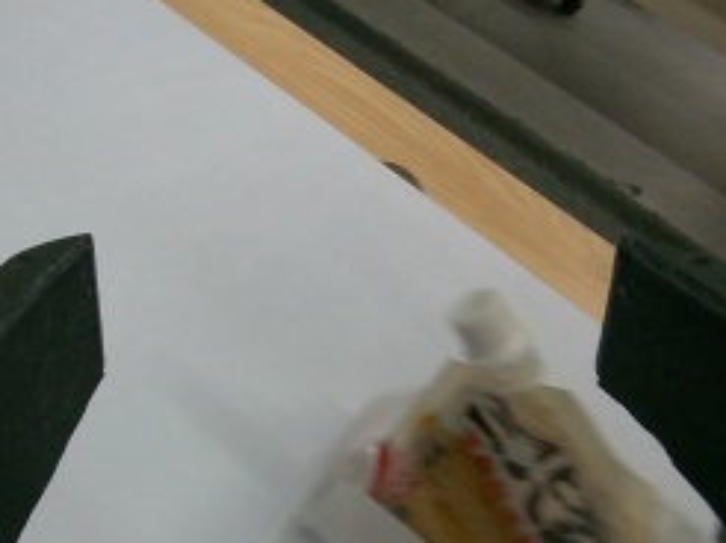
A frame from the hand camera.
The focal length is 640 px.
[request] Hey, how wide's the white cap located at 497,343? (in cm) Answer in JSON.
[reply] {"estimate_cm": 1.7}
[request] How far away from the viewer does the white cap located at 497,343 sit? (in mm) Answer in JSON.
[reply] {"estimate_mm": 181}
